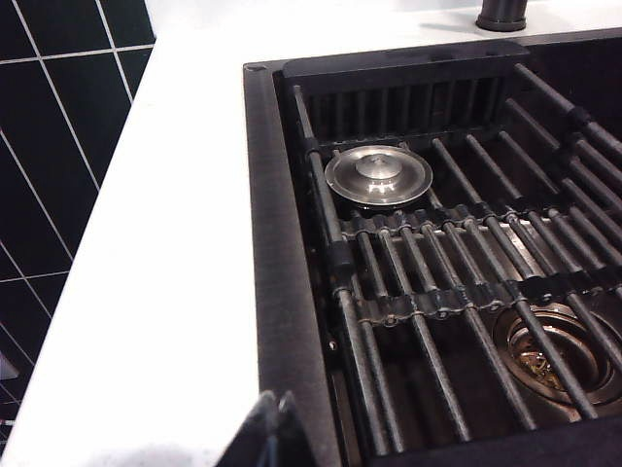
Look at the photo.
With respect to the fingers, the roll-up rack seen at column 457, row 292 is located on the right.
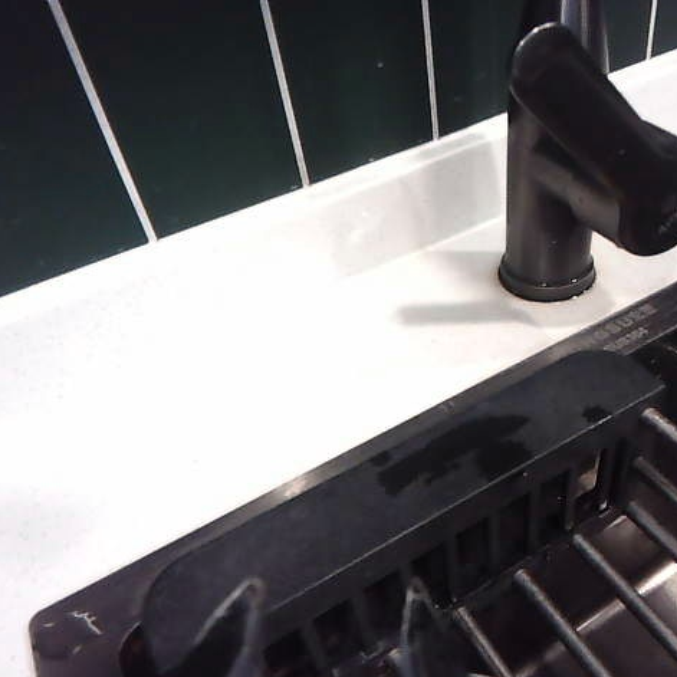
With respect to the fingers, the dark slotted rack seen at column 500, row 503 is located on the right.
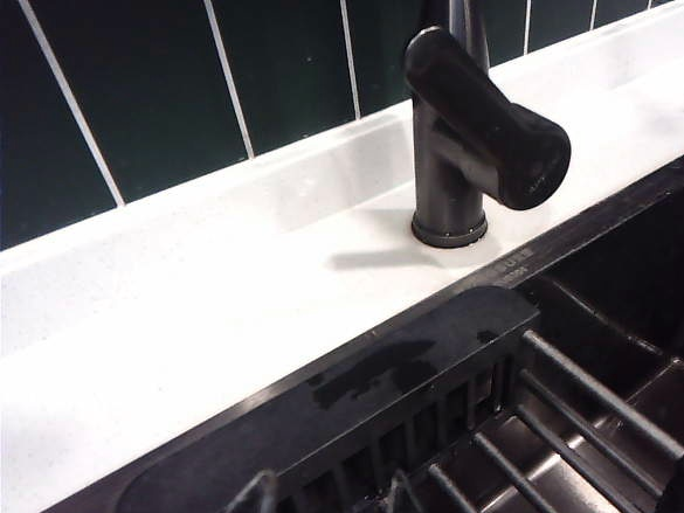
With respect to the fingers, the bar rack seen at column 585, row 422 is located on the right.
